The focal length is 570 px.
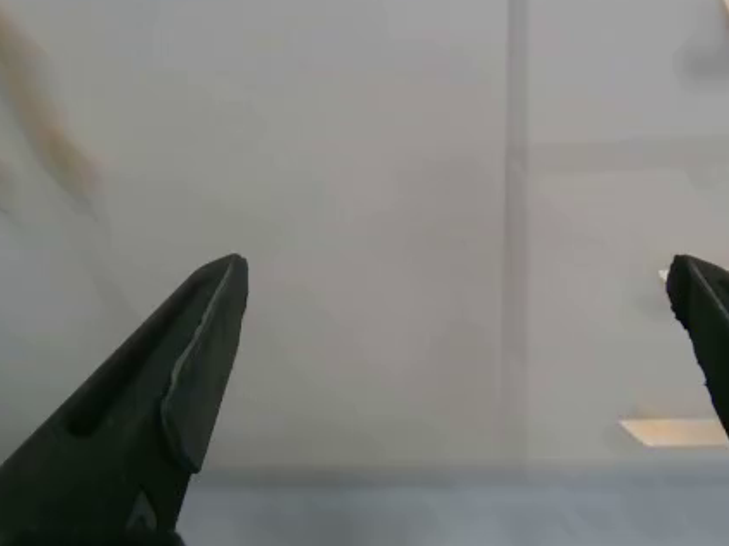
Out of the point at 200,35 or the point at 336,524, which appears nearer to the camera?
the point at 200,35

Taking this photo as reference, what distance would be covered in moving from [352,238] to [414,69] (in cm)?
17.4

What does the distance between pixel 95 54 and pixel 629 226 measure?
465 millimetres

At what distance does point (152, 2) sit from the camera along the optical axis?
414 mm

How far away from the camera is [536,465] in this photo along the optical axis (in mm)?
805

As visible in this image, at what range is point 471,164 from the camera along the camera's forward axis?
484 millimetres

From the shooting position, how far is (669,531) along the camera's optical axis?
0.724m

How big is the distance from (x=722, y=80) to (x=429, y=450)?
575mm

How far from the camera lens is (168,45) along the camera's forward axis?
17.09 inches

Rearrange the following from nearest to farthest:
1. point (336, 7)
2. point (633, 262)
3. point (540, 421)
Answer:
point (336, 7) < point (633, 262) < point (540, 421)

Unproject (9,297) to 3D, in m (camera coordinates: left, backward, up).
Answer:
(0.347, -0.596, -0.024)

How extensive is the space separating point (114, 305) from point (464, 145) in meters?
0.396

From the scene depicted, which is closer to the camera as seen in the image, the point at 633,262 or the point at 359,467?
the point at 633,262

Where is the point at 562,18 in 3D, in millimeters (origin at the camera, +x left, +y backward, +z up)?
(-142, -397, 182)

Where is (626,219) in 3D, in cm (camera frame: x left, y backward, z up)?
(-24.4, -50.7, 4.9)

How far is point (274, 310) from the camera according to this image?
24.11 inches

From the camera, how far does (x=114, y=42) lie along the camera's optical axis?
17.08 inches

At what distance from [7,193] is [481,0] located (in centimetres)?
42.3

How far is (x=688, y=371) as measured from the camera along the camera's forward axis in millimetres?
645

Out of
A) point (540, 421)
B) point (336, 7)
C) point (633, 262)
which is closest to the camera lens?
point (336, 7)

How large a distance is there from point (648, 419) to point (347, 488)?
17.45 inches

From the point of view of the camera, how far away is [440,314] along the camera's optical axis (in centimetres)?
60.8

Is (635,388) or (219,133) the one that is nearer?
(219,133)
